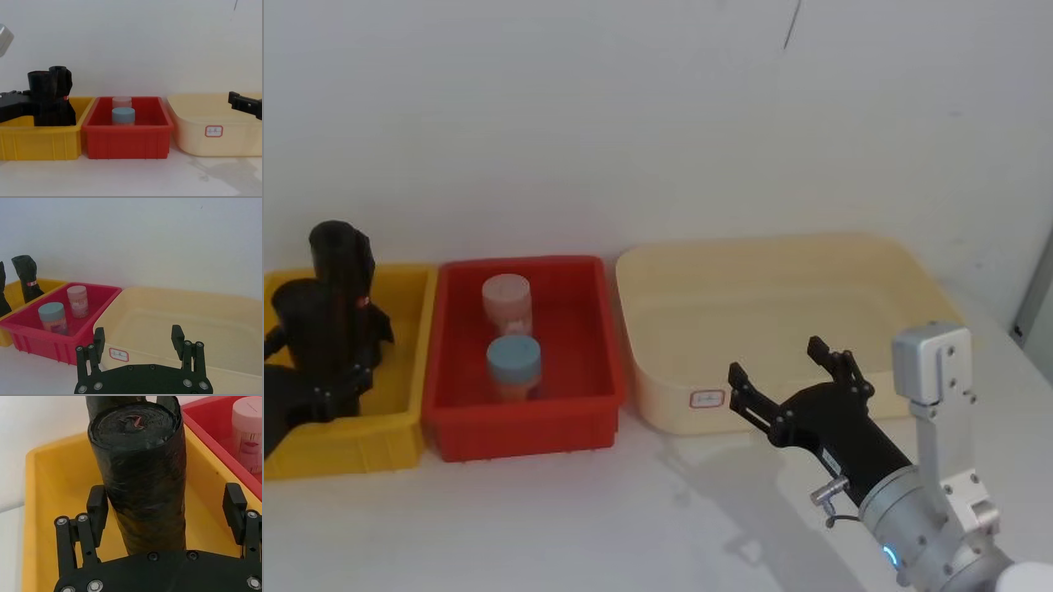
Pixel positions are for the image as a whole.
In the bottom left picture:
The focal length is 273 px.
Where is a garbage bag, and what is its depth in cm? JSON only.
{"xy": [138, 483], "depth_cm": 13.2}
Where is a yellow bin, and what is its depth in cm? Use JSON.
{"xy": [41, 532], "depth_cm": 23.5}
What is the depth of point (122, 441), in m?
0.13
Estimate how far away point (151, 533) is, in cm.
15.9
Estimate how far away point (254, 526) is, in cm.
13.0
